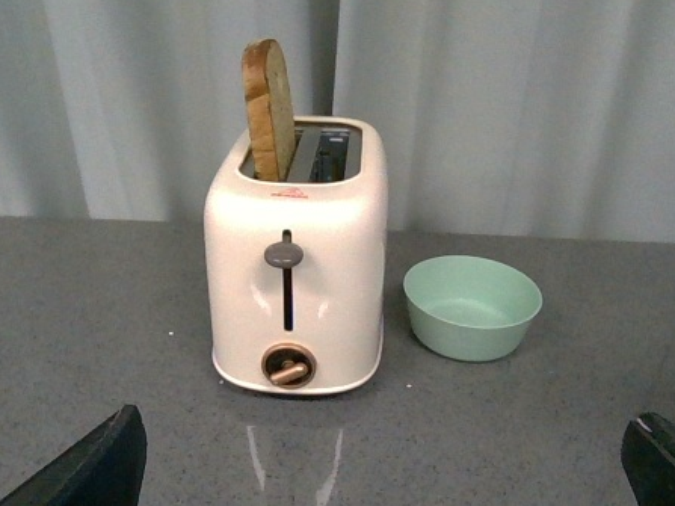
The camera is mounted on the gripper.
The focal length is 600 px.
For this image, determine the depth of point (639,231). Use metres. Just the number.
0.738
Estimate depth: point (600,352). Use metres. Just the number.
0.532
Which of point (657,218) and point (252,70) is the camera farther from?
point (657,218)
